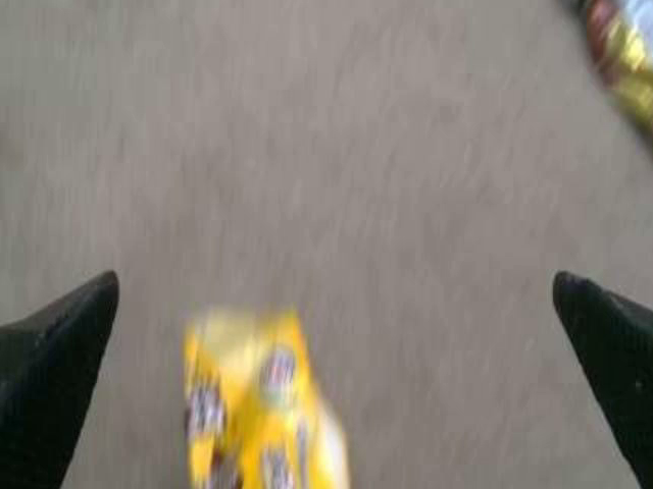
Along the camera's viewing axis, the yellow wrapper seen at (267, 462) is 198 mm out.
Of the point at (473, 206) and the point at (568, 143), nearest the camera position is the point at (473, 206).
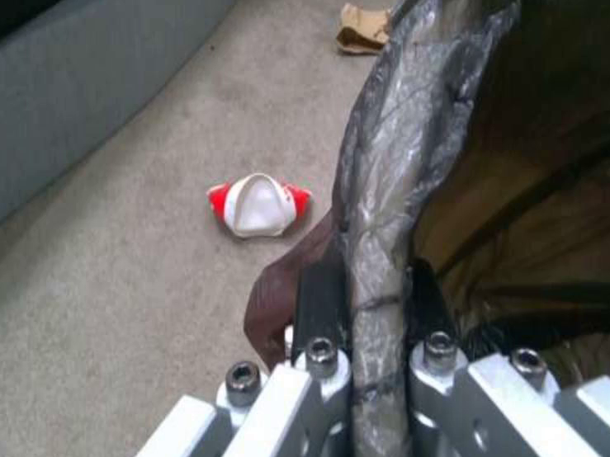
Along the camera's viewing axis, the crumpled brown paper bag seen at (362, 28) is 991 mm out.
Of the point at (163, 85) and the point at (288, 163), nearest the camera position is the point at (288, 163).
